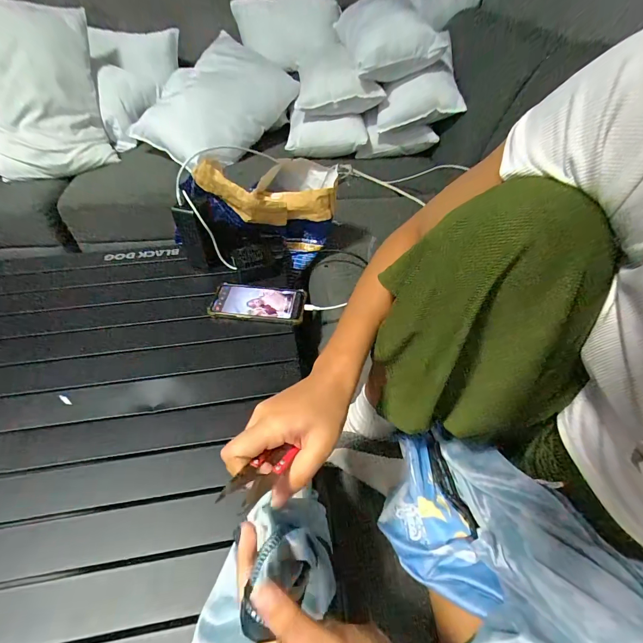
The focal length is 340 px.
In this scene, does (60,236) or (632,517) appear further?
(60,236)

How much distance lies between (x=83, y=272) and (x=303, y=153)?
78.3cm

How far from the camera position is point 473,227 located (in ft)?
0.834

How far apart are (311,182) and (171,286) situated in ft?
1.178

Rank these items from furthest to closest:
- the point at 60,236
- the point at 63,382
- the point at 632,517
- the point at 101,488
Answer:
the point at 60,236 > the point at 63,382 > the point at 101,488 > the point at 632,517

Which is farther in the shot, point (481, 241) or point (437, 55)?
point (437, 55)

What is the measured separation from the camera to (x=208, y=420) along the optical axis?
47.0cm

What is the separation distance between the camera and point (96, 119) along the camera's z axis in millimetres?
1117

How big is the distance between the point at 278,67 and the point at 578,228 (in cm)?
128.9

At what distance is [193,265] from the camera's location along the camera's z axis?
0.693 meters

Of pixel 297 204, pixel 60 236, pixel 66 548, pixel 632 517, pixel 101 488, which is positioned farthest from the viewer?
pixel 60 236

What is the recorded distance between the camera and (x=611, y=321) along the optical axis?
9.64 inches

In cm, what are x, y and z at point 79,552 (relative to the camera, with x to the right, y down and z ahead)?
(-26.2, 25.1, 36.9)

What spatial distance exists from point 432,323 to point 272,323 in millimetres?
359

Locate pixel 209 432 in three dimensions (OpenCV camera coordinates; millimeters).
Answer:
(-151, 149, 460)

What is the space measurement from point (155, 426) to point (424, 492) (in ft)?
1.198

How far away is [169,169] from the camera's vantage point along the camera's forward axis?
3.526ft

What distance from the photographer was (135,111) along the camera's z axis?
118.2cm

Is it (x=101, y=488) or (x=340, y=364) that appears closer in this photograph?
(x=340, y=364)

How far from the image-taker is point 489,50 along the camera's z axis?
3.603ft

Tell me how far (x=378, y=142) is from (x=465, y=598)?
3.806 ft

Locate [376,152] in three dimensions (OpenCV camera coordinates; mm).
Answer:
(184, -563, 1133)

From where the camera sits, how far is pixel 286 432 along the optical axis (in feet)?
0.848
